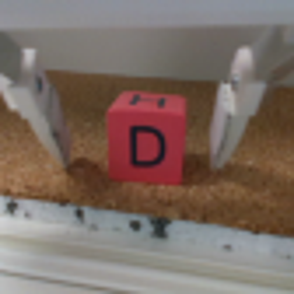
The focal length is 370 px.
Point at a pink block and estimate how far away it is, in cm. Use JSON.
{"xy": [145, 131], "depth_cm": 16.1}
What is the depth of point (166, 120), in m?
0.158
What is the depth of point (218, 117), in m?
0.182
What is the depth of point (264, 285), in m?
0.128
